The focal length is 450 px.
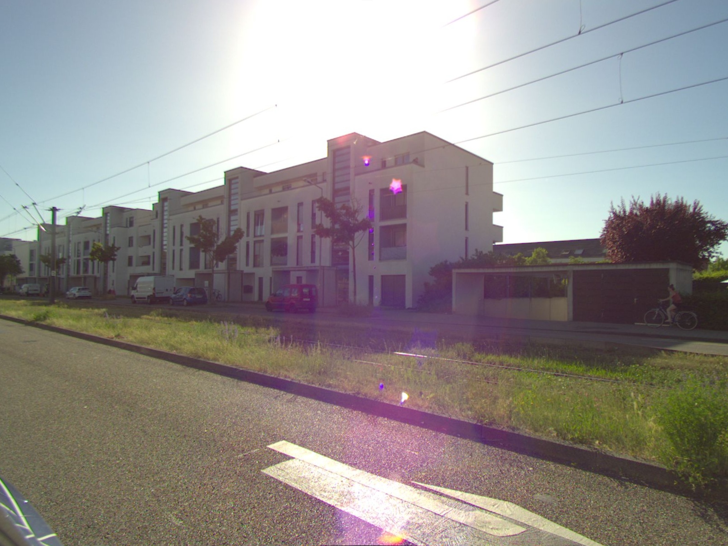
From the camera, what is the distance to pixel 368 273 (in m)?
33.6

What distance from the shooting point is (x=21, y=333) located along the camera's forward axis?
13.1 meters

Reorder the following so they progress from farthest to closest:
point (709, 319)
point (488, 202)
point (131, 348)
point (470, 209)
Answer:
point (488, 202)
point (470, 209)
point (709, 319)
point (131, 348)

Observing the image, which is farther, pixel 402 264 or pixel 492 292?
pixel 402 264

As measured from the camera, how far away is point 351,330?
15129 mm

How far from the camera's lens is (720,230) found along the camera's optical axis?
2372 centimetres

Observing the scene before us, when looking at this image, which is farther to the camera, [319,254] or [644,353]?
[319,254]

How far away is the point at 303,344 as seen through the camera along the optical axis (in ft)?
36.4

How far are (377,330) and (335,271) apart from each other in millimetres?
18673

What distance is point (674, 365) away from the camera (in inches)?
338

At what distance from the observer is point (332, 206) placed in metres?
24.6

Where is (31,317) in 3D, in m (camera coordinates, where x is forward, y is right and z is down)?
(17.18, -12.45, 1.62)

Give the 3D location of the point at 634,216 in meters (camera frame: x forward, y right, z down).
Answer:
(26.15, 15.74, -3.20)

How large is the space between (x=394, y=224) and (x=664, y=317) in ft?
60.1

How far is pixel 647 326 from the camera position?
1740cm

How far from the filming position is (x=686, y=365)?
797cm

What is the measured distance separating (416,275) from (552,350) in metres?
20.7

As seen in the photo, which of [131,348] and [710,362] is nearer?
[710,362]

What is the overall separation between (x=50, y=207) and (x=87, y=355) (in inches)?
1227

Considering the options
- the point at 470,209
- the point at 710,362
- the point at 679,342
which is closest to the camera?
the point at 710,362

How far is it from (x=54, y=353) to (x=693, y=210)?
28.0 metres

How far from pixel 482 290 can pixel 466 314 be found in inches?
162

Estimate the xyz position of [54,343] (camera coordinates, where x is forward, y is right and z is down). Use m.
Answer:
(10.71, -7.22, 1.61)
